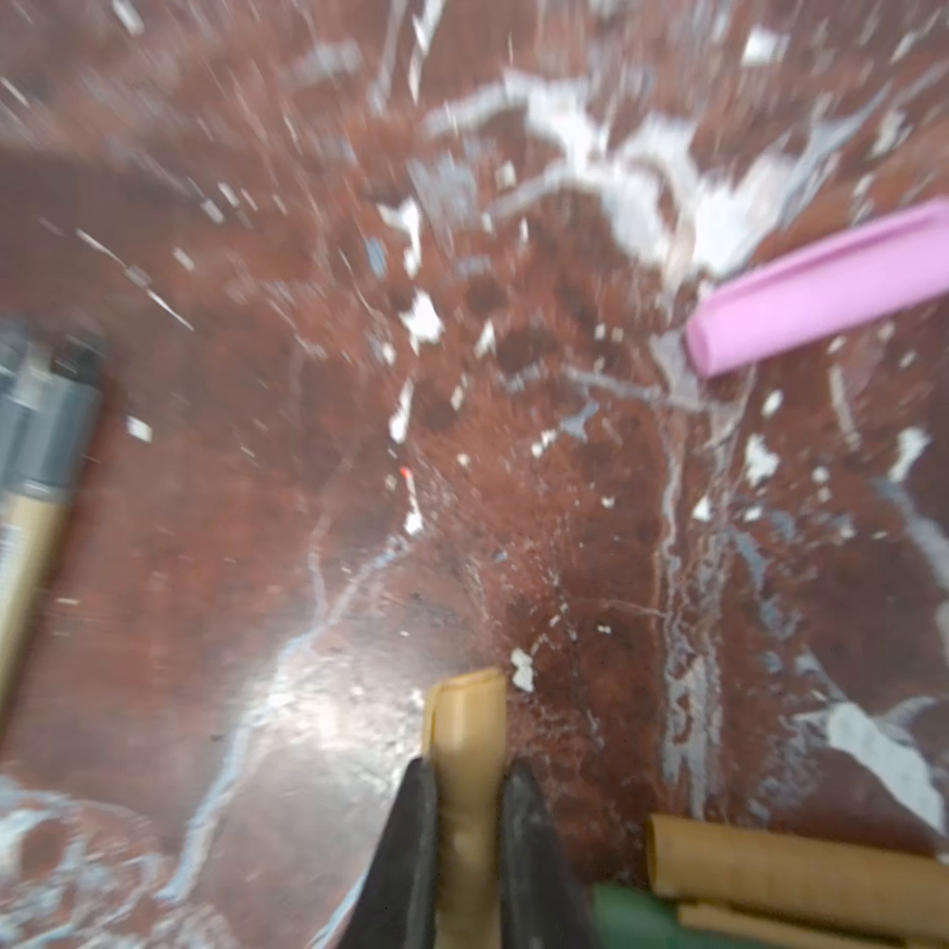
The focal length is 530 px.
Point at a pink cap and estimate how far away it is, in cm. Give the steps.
Pixel: (855, 283)
Endpoints: (836, 233), (868, 322)
Span in the image = sqrt((868 - 836)**2 + (322 - 233)**2) = 95 px
Physical span ~ 2.0 cm
Distance from the camera = focal length * physical span / span in the image = 530 * 2.0 / 95 = 11.2 cm
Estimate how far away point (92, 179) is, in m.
0.155
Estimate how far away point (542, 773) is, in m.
0.120
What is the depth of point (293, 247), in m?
0.141
